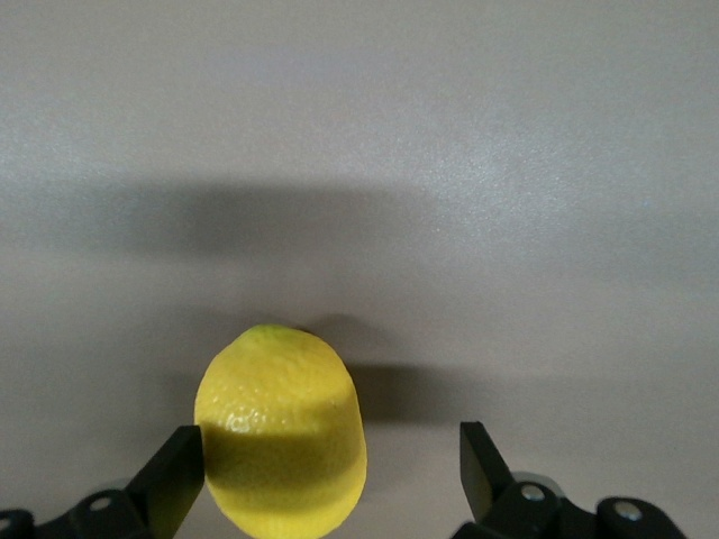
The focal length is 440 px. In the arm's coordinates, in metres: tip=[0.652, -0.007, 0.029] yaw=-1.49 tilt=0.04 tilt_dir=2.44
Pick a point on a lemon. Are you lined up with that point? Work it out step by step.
Lemon: pixel (282, 434)
Spot straight below the gripper: (333, 429)
Error right in the image ≈ -0.015 m
Error up in the image ≈ 0.008 m
Image right, in the arm's axes = (cos(yaw), sin(yaw)) = (cos(-1.49), sin(-1.49)) = (0.081, -0.997)
Image up, in the arm's axes = (-sin(yaw), cos(yaw)) = (0.997, 0.081)
Move = error right · image right + error up · image up = -0.015 · (0.081, -0.997) + 0.008 · (0.997, 0.081) = (0.007, 0.016) m
New position = tip + move = (0.652, -0.007) + (0.007, 0.016) = (0.659, 0.009) m
Distance to move = √(0.007² + 0.016²) = 0.017 m
Lined up (within 0.02 m)? 0.017 < 0.02, so yes
